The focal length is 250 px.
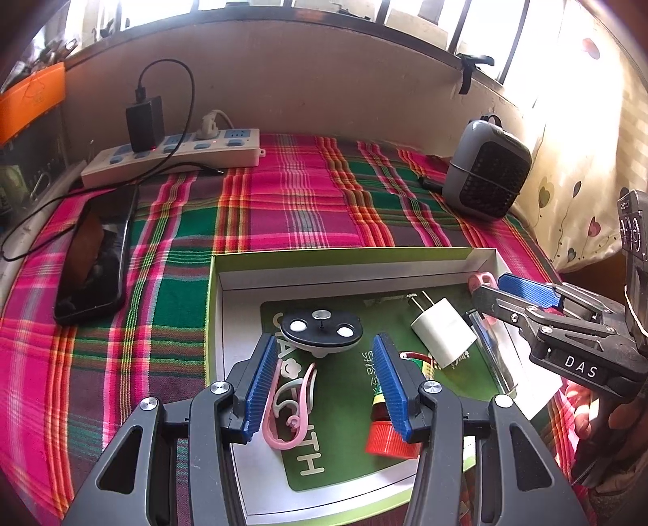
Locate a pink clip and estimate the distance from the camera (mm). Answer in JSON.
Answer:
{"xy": [288, 405], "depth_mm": 113}

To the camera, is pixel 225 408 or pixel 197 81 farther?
pixel 197 81

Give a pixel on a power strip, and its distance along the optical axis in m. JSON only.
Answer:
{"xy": [174, 156], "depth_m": 0.230}

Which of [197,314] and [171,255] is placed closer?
[197,314]

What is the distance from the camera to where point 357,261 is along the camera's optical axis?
0.550 feet

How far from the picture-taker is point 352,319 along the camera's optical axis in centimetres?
14.0

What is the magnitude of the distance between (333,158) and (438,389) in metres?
0.320

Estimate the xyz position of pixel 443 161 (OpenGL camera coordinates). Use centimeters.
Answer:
(22.7, 21.6, -40.0)

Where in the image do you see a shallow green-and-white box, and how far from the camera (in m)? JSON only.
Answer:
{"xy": [352, 259], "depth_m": 0.165}

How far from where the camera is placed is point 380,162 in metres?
0.346

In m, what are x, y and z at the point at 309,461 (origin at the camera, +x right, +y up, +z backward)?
(-0.007, -0.098, -0.104)

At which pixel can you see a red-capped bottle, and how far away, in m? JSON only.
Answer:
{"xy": [389, 437], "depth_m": 0.095}

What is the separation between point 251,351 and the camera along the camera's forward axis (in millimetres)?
139

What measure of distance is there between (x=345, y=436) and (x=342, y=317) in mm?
70

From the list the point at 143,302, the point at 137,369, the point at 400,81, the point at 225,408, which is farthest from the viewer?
the point at 400,81

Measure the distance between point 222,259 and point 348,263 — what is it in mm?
82

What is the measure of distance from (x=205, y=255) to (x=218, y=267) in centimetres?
4.4

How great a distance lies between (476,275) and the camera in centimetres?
19.8

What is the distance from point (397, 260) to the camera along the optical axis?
17.6cm

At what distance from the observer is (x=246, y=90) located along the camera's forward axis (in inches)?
11.17

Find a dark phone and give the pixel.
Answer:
[95,259]

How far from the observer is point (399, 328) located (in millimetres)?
168
